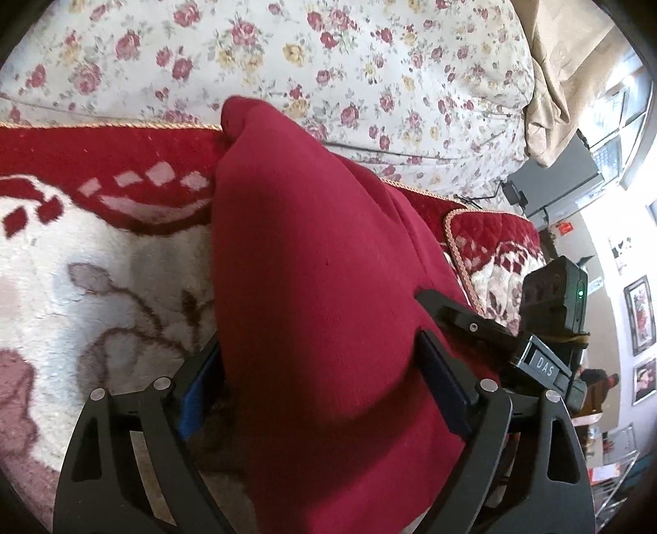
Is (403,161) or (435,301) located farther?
(403,161)

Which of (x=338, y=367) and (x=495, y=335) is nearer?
(x=338, y=367)

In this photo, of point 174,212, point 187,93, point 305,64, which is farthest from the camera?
point 305,64

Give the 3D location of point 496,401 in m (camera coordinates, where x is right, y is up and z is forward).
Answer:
(0.056, -0.043, 0.060)

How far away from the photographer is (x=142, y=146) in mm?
154

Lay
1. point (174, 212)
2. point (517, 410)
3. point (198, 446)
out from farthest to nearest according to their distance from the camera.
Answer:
point (174, 212)
point (198, 446)
point (517, 410)

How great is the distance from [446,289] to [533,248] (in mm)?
560

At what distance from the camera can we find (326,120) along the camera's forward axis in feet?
0.840

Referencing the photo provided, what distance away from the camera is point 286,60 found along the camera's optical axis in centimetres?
18.8

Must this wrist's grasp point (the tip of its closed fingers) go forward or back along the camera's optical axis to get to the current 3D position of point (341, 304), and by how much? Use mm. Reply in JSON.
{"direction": "back", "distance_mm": 36}

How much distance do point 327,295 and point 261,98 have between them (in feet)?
0.733

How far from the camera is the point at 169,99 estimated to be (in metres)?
0.164

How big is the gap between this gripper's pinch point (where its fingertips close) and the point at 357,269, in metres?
0.046

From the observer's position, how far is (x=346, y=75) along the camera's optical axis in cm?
22.8

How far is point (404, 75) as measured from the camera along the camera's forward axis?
266mm

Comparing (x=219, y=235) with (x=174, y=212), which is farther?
(x=174, y=212)

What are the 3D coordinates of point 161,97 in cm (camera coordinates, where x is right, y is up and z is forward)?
(-15.3, 16.1, 15.8)

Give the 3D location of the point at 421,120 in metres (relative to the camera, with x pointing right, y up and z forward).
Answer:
(0.147, 0.227, 0.317)

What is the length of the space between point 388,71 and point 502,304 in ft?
1.364

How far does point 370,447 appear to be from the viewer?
0.274ft

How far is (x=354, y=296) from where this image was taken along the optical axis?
0.099 metres

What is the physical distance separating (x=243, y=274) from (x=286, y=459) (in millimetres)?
74

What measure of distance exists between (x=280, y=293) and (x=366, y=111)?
0.279 m

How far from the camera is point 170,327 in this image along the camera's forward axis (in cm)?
10.7

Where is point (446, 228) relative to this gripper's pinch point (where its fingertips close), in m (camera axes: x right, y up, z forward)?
(0.213, 0.107, 0.275)

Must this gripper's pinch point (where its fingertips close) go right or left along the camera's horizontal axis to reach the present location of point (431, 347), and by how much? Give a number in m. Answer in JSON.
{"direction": "right", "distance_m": 0.046}

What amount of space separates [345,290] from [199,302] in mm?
80
